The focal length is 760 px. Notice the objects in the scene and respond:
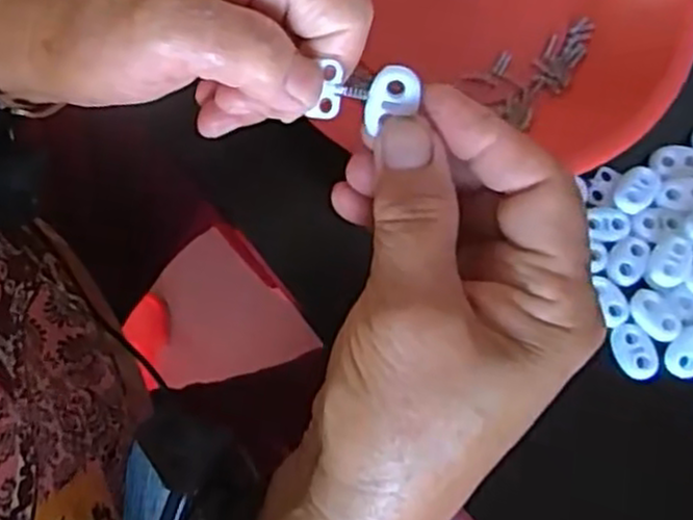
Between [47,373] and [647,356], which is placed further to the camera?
[647,356]

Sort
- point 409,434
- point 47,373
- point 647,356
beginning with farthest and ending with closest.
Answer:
point 647,356 → point 47,373 → point 409,434

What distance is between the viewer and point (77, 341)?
0.33 m

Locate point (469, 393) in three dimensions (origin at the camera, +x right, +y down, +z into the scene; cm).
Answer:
(3.1, 3.5, 21.1)

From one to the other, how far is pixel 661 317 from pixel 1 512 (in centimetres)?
26.6

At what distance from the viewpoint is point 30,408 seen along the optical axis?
0.26 metres

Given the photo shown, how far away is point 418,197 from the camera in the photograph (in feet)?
0.72

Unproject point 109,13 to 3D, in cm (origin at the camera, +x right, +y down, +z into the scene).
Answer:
(-6.7, -7.1, 20.7)

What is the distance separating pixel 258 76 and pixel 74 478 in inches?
6.29

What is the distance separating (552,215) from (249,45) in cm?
9.6

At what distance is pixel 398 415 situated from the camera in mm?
212

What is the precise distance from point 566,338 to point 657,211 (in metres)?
0.16

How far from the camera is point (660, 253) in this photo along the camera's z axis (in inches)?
13.62

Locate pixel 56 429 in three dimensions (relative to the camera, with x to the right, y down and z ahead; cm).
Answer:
(-10.9, 6.4, 27.6)

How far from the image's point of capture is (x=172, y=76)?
21.6 cm

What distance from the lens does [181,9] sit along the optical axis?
20.4 centimetres

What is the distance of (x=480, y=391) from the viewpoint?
21.1cm

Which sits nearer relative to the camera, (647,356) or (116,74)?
(116,74)

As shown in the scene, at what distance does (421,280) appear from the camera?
21.2 centimetres

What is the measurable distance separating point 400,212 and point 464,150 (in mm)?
29

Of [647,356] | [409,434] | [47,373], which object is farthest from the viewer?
[647,356]

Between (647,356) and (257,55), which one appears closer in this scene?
(257,55)

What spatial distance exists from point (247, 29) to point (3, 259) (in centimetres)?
15.2
